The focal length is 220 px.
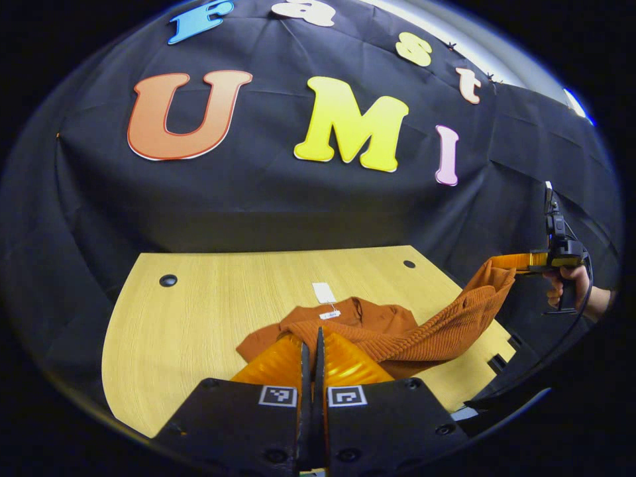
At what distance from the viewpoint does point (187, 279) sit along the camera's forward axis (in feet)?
1.58

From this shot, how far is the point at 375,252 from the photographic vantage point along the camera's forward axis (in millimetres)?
793

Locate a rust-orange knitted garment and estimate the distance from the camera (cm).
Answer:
[371, 324], 42.5 cm

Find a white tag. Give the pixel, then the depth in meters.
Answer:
(323, 292), 0.535 meters

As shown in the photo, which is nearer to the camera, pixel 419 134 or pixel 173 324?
pixel 173 324

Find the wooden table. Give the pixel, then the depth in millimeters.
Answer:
[212,299], 442 millimeters

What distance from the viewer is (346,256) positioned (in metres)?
0.74

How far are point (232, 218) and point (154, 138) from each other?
338 millimetres

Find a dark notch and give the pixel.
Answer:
(498, 363)

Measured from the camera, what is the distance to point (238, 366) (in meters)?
0.29

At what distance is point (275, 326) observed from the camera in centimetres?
38.8

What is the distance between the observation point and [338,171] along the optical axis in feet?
1.86

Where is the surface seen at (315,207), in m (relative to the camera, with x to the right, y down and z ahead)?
(-0.009, -0.102, 0.610)

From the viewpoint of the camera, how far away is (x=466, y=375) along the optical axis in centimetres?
28.5

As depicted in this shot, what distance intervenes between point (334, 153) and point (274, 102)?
0.748ft

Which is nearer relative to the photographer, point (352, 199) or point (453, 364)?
point (453, 364)

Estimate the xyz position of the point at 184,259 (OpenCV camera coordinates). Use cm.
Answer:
(-41.1, 7.1, 55.8)

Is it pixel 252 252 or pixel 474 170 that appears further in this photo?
pixel 474 170

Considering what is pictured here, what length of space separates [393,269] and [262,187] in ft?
1.71

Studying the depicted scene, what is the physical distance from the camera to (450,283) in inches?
26.34

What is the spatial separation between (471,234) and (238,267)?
1116mm
